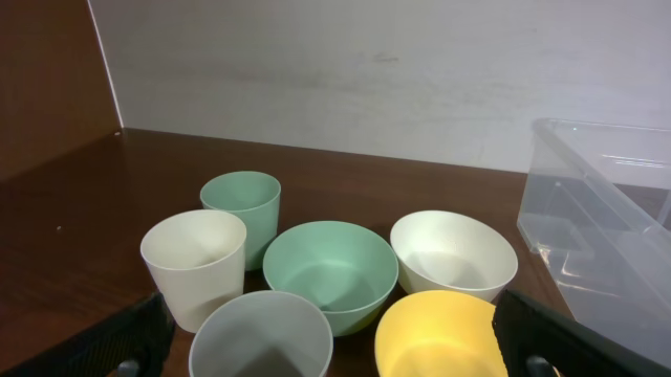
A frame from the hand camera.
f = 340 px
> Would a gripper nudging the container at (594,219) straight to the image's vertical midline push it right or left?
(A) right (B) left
(B) left
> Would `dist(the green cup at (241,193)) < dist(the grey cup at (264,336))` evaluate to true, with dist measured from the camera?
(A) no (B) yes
(A) no
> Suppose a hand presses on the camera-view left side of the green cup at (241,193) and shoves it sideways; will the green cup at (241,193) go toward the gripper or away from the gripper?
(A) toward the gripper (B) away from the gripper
(A) toward the gripper
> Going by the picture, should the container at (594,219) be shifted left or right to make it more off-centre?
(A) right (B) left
(A) right
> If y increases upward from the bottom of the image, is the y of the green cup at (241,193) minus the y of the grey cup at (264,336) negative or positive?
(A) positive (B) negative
(A) positive
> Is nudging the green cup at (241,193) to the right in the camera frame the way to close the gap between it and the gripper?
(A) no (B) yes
(B) yes
